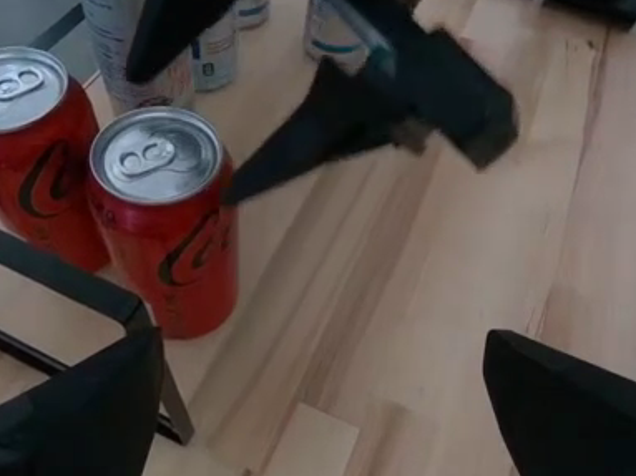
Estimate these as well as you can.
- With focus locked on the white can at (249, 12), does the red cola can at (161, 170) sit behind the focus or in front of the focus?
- In front of the focus.
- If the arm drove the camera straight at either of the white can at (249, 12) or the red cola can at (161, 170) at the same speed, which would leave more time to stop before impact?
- The white can.
